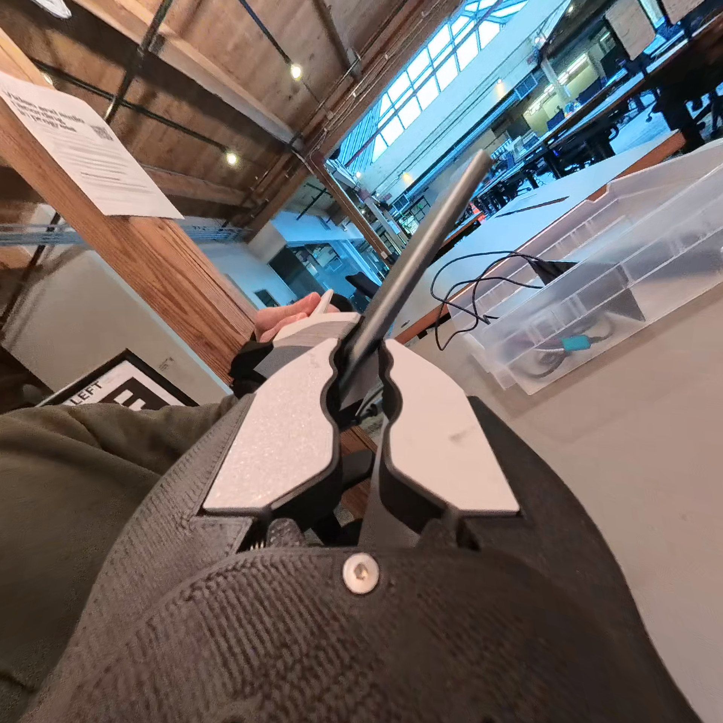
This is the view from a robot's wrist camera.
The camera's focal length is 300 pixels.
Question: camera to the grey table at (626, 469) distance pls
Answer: approx. 216 mm

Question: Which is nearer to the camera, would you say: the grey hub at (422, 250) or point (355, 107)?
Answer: the grey hub at (422, 250)

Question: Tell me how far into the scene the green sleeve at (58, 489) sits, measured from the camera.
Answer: approx. 296 mm

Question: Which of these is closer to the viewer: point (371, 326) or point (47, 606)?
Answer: point (371, 326)

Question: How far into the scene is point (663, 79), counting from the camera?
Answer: approx. 2227 mm

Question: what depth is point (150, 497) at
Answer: approx. 65 mm

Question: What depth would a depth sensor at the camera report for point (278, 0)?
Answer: approx. 2872 mm

